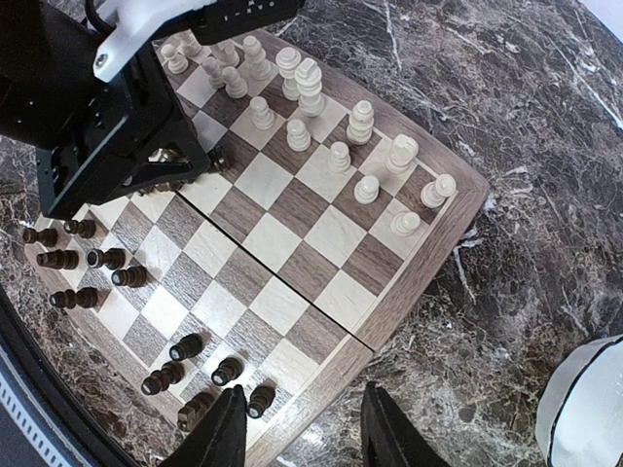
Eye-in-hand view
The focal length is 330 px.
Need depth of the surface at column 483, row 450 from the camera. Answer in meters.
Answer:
0.214
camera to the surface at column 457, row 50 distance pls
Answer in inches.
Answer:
9.7
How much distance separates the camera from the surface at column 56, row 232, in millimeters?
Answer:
237
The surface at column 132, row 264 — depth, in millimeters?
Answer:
227
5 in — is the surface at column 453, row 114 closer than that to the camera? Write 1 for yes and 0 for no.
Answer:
0
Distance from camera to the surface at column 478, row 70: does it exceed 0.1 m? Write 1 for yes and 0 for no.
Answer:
1
